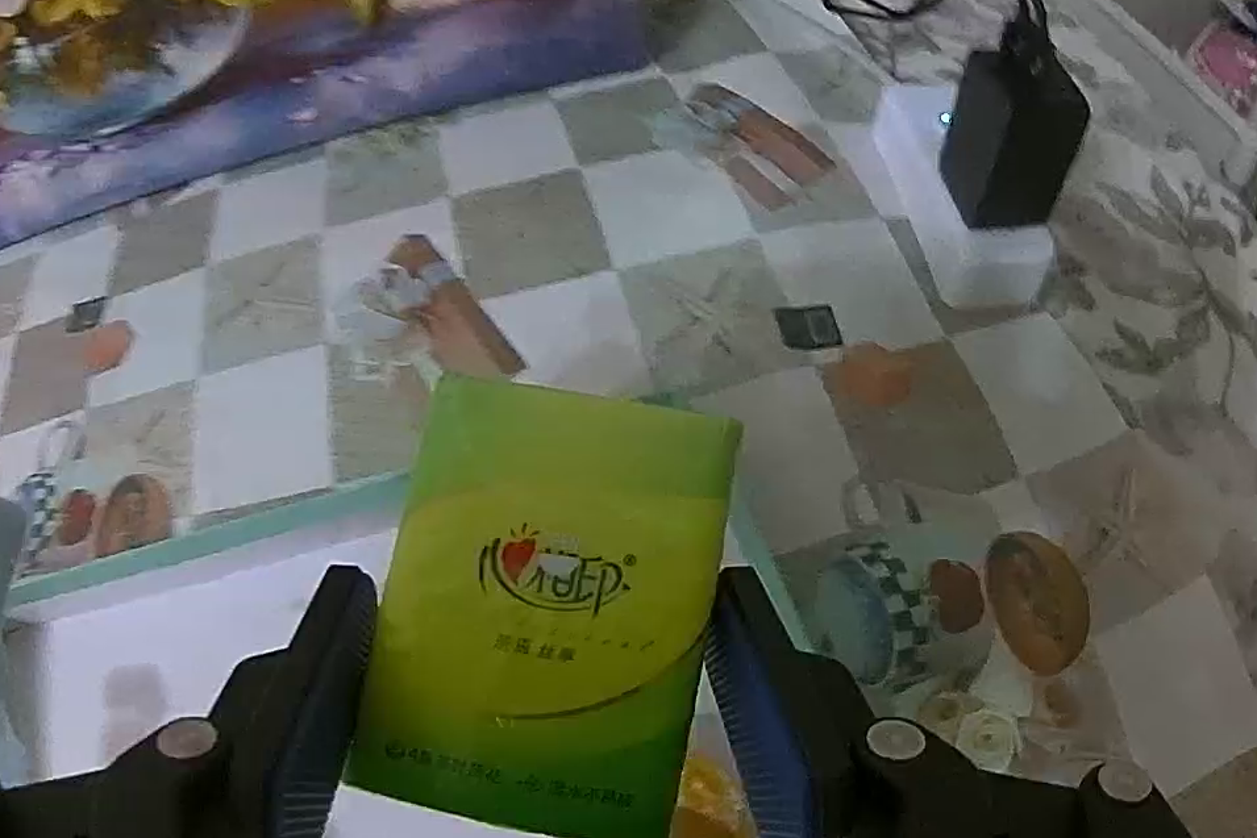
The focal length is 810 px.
Consider two claims. First: the black charger is farther from the lens than the green tissue pack. Second: the green tissue pack is farther from the lens than the black charger. Which one is wrong, the second claim or the first claim?
The second claim.

If this photo were flipped horizontally, left to right, would the black charger be on the right or left side of the green tissue pack?
Left.

If you're looking at the green tissue pack in the image and want to look at the black charger next, which way do you shift your gaze, left or right?
Right.

With equal real widths, which would appear wider in the image: the green tissue pack or the black charger?
The green tissue pack.

